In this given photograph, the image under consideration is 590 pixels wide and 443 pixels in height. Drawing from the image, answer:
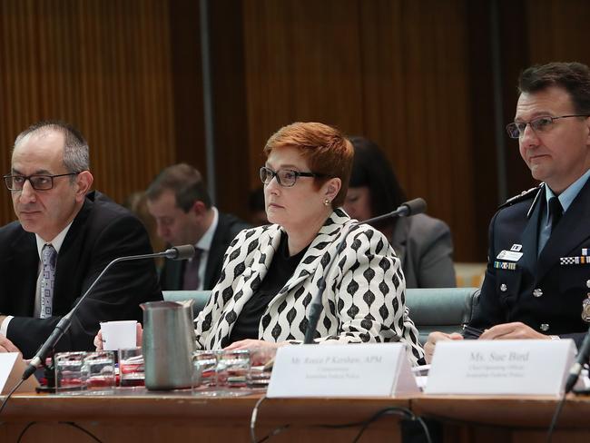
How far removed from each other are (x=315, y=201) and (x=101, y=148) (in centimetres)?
797

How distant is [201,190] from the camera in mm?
12734

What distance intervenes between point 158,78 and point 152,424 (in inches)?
398

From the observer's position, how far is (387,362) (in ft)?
15.1

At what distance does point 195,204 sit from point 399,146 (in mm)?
4806

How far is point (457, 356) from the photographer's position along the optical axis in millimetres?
4566

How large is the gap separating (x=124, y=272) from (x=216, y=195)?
7.63 metres

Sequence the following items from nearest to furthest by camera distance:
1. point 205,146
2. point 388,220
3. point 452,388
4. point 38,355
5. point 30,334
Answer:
1. point 452,388
2. point 38,355
3. point 30,334
4. point 388,220
5. point 205,146

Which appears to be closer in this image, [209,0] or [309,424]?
[309,424]

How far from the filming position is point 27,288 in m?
8.10

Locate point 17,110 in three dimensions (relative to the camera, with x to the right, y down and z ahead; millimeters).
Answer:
(-1764, -708, 14258)

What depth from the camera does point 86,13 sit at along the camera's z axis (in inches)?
580

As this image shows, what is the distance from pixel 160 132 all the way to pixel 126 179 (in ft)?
1.39

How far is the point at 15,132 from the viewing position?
561 inches

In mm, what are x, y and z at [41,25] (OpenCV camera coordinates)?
(-1631, -1258, 14406)

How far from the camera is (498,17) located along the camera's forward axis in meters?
17.4

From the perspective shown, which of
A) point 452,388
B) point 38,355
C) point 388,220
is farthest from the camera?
point 388,220

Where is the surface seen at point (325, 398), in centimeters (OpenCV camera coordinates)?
(6, 36, 461)

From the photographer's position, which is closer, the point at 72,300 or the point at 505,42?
the point at 72,300

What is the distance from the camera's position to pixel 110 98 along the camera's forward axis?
48.8ft

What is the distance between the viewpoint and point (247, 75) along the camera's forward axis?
1593cm

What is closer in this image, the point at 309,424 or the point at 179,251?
the point at 309,424

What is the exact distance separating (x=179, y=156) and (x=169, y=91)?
451 mm
